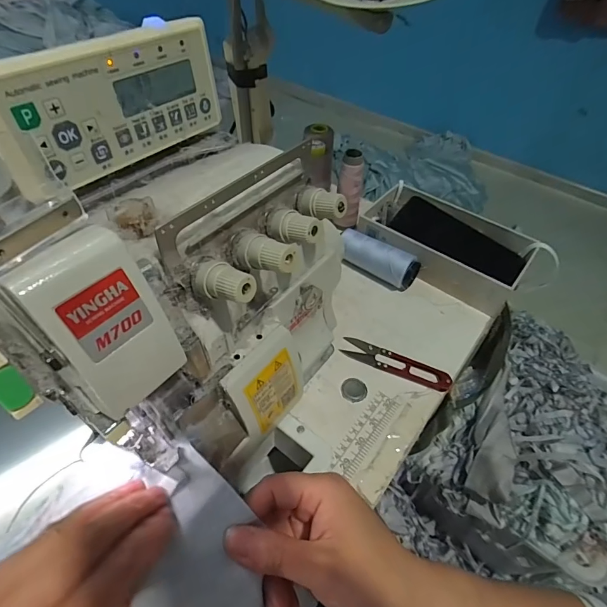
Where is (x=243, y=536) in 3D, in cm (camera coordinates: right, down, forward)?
(-3.5, 13.6, 22.7)

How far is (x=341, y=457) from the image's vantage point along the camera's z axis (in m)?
0.36

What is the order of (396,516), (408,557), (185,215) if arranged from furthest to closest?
(396,516)
(408,557)
(185,215)

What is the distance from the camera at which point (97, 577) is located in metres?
0.17

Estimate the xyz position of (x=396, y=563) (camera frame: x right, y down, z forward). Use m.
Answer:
(0.056, 0.156, 0.233)

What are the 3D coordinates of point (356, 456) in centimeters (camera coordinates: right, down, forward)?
(4.9, 14.2, 36.0)

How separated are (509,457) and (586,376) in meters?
0.26

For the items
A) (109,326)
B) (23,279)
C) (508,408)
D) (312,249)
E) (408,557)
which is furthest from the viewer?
(508,408)

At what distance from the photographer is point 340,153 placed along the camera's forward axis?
87.36 inches

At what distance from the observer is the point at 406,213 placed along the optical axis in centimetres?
52.5

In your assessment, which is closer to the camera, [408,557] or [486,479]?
[408,557]

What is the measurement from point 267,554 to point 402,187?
49.8cm

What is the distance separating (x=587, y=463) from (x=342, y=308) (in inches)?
23.29

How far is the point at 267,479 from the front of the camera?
0.25 meters

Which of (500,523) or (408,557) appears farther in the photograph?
(500,523)

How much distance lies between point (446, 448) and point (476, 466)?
7.2 cm

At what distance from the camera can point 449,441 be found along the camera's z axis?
0.79m

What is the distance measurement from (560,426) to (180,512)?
2.567 ft

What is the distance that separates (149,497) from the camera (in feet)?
0.71

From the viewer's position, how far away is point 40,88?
20.6cm

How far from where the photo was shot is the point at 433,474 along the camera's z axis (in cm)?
78.1

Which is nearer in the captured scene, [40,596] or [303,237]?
[40,596]

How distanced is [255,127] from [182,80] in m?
0.38
